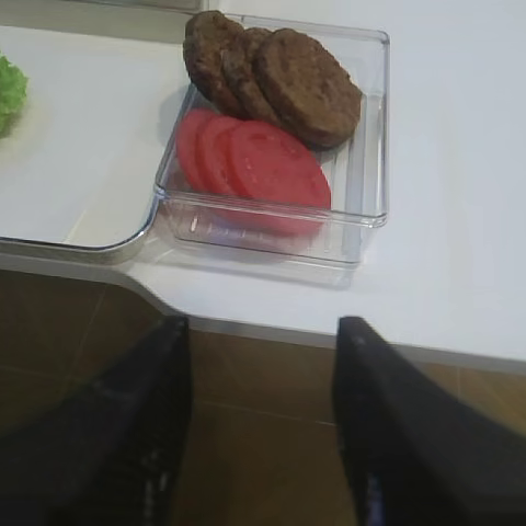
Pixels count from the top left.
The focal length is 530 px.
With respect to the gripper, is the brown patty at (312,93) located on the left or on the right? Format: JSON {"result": "right"}
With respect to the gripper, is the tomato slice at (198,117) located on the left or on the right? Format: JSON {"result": "left"}
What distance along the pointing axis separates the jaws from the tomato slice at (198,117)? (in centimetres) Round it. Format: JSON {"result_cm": 24}
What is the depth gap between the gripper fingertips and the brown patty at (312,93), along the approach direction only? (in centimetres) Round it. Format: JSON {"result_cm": 28}
